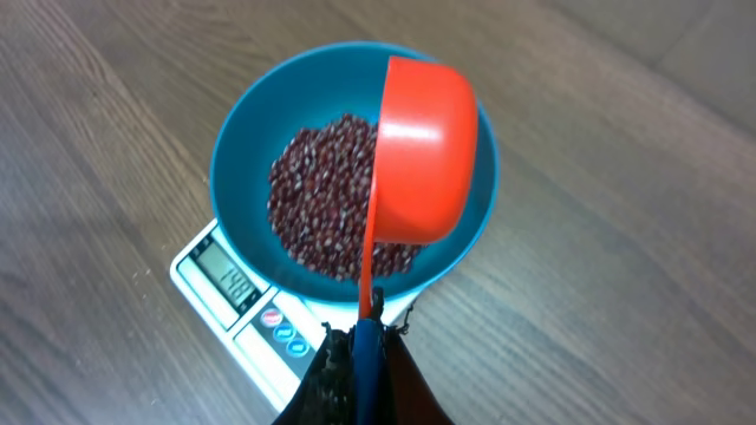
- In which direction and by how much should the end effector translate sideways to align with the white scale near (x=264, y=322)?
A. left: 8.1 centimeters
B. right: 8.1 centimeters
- A
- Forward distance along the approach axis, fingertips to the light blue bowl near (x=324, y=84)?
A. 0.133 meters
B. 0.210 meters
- B
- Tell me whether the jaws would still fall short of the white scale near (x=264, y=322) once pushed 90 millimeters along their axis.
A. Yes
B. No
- A
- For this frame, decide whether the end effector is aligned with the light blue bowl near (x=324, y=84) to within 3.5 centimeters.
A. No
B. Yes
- A
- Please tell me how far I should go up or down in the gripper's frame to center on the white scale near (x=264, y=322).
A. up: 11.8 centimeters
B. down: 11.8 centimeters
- B
